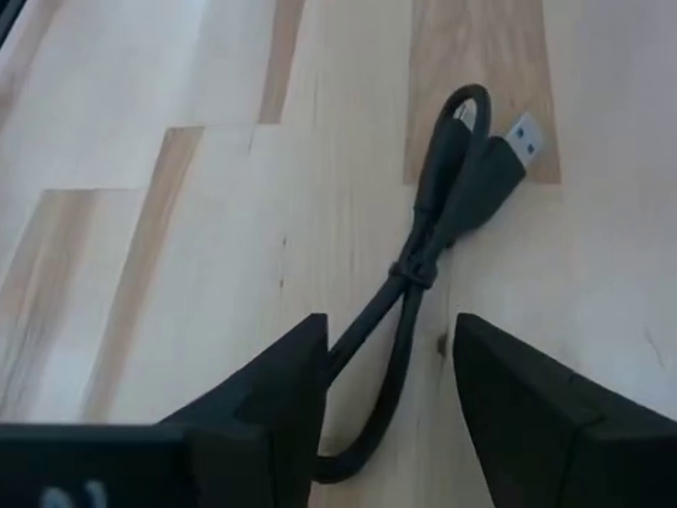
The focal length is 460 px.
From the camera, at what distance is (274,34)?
7.00 inches

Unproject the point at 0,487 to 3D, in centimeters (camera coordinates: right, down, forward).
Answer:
(-2.6, 1.8, 3.5)

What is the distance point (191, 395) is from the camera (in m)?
0.12

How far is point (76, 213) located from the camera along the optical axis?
159mm

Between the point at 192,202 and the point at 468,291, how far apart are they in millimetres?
92

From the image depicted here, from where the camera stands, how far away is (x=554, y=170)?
0.13m

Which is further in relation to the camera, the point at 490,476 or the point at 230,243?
the point at 230,243

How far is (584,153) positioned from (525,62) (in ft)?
0.13

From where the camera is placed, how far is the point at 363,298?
12.7cm

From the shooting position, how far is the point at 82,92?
184 millimetres

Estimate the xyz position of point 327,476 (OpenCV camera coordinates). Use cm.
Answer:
(-0.2, 5.2, 10.7)

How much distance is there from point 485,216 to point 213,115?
10.3 cm

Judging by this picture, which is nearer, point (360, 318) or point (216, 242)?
point (360, 318)

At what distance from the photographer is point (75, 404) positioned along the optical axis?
130mm

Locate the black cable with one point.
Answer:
[435,240]

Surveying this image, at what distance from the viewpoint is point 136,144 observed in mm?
167

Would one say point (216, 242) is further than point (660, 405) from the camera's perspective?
Yes

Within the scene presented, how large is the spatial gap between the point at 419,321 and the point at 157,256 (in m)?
0.08
